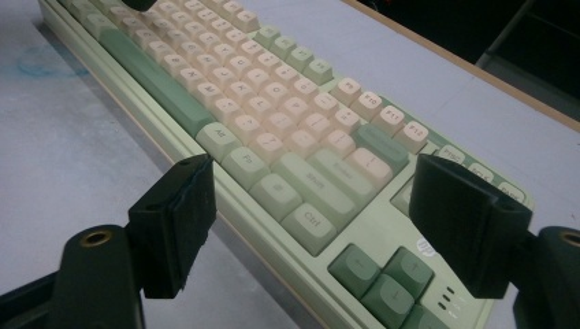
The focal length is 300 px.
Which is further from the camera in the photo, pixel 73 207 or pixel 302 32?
pixel 302 32

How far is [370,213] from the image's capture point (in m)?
0.159

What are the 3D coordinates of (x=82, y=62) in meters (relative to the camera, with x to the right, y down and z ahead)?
(-0.154, -0.076, 0.220)

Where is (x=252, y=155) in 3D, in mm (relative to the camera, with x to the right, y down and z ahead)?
(-20, -5, 162)

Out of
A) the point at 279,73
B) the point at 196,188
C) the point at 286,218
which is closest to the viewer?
the point at 196,188

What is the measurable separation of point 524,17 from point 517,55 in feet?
0.505

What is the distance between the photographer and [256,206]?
14.9 cm

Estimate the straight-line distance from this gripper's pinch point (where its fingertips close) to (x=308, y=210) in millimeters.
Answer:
37

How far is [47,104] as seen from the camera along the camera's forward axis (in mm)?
190

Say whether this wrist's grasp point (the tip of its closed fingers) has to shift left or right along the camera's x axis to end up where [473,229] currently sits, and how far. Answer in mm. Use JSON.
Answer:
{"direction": "right", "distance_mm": 37}

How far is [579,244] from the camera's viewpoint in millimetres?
62

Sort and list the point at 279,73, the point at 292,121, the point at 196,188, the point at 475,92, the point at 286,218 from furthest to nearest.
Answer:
the point at 475,92
the point at 279,73
the point at 292,121
the point at 286,218
the point at 196,188

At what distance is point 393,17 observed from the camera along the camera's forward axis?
1732 mm

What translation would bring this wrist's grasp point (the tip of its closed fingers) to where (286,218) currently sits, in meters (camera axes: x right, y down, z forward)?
(-0.010, 0.020, 0.032)

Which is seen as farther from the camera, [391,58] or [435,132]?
[391,58]

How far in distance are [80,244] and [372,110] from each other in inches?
7.21

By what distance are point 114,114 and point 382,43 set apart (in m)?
0.325

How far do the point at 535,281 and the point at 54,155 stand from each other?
214 millimetres

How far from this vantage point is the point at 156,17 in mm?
236

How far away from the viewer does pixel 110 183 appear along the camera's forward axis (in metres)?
0.163

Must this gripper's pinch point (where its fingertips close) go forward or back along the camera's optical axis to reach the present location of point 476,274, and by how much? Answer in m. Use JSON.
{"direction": "back", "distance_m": 0.040}

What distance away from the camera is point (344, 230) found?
15.0cm

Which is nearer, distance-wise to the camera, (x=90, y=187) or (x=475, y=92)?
(x=90, y=187)

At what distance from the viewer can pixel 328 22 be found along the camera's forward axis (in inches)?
15.35

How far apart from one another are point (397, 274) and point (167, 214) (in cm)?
11.0

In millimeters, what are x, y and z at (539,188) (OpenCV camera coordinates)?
(214, 21, 253)
